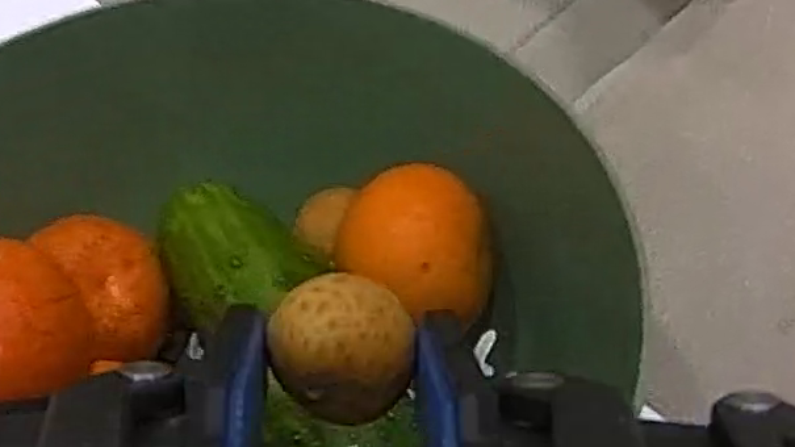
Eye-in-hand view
distance from camera to the small brown fruit near (340, 346)? (in cm) Digits only.
Answer:
13.3
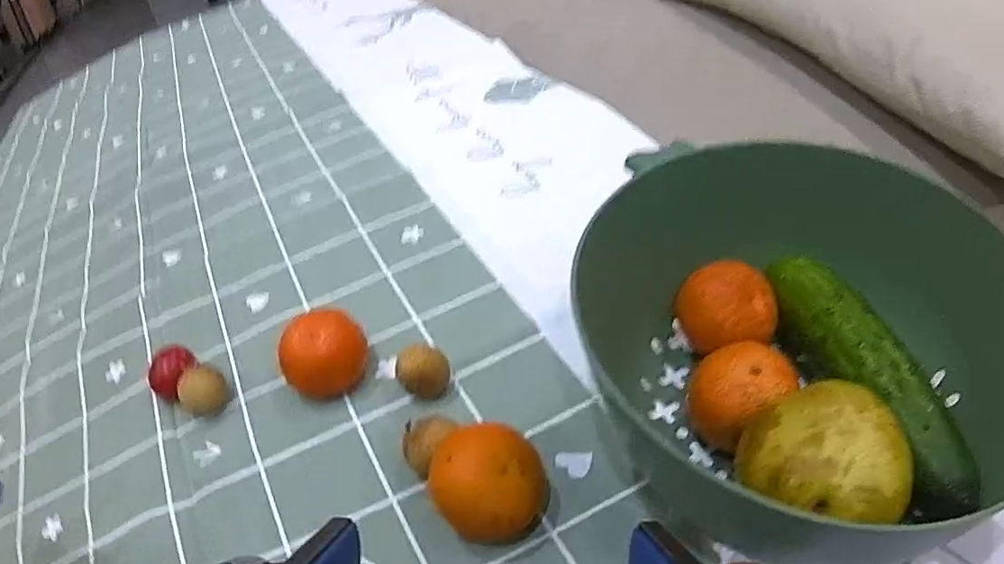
distance from camera to the small brown round fruit near (422, 443)? (in cm) Digits only.
Answer:
26.3
